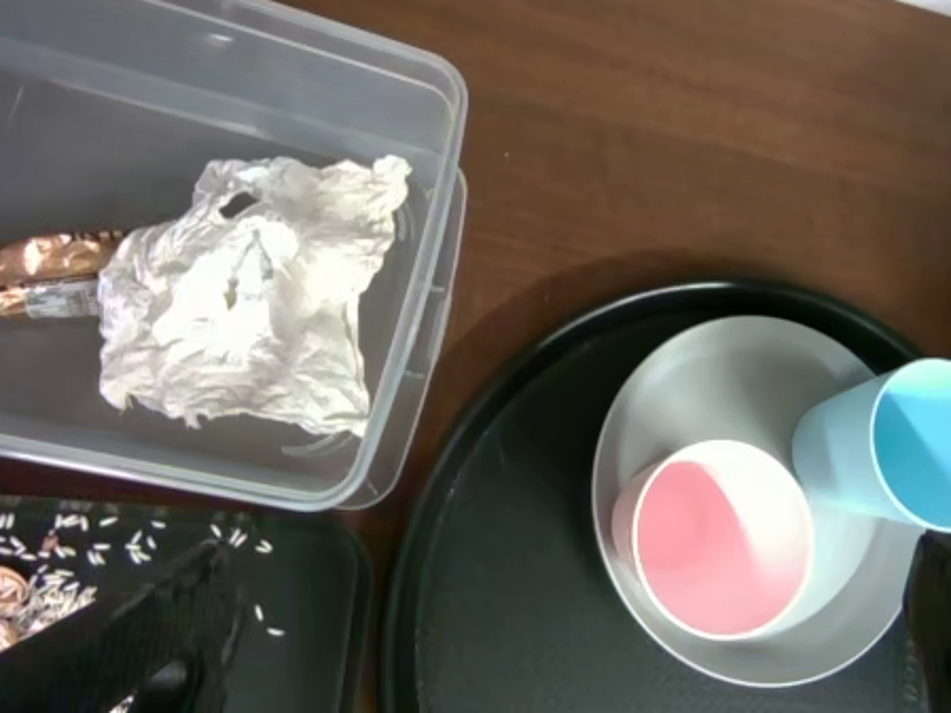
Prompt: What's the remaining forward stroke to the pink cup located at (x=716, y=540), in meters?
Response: 0.151 meters

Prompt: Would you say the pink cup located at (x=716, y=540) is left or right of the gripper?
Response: Right

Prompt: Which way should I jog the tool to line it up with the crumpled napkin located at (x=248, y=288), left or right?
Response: Left

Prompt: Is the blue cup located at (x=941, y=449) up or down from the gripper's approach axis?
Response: Down

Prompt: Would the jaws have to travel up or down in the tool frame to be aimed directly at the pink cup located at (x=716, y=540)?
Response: Down

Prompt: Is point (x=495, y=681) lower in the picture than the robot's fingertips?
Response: Yes

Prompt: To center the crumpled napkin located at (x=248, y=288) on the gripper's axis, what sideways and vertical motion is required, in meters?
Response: Left: 0.142 meters and down: 0.039 meters

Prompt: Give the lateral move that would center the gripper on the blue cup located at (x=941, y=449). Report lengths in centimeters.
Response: Right: 18.2 centimeters

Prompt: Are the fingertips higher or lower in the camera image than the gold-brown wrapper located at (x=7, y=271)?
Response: Lower

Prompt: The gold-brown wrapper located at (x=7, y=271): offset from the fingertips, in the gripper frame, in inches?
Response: Left: 9.8 inches, down: 1.3 inches and forward: 8.1 inches

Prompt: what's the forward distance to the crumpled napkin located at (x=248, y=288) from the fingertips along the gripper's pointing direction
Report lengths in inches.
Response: 7.9 inches

